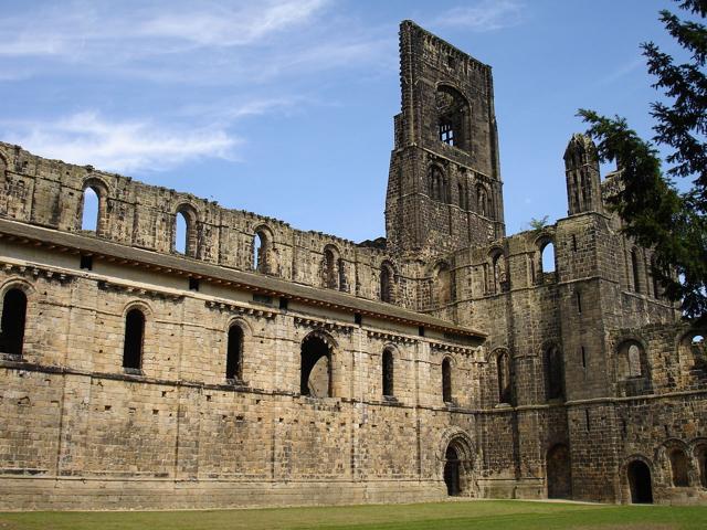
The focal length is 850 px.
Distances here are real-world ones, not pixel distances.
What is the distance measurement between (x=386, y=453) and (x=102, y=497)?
42.3ft

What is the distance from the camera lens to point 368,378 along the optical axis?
35.5m

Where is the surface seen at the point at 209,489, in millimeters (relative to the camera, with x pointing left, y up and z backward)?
(4873, -7599, -28703)

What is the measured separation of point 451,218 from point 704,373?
17.5 meters

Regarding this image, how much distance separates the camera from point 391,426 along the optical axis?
3578cm

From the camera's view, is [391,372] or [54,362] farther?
[391,372]

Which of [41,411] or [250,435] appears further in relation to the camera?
[250,435]

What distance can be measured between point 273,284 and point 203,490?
29.6ft

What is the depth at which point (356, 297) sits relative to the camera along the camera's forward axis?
40.8m

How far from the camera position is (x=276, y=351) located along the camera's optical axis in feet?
105

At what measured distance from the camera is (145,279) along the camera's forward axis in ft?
95.0

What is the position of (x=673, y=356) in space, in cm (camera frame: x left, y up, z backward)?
(-1291, -368, -3428)

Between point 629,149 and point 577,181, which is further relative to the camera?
point 577,181

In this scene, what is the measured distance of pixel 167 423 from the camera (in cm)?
2834

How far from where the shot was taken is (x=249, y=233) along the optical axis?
1487 inches

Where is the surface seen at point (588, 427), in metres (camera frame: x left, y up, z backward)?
(-9.87, -6.85, -35.69)

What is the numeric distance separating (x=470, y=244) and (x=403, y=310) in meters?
8.47

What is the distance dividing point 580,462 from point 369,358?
9.83 m

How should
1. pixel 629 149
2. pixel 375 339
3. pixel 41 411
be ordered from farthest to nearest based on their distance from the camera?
pixel 375 339, pixel 41 411, pixel 629 149

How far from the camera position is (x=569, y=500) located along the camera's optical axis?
3556cm

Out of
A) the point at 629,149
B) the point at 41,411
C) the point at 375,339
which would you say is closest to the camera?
the point at 629,149

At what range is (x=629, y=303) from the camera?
1510 inches

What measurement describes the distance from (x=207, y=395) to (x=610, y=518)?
543 inches
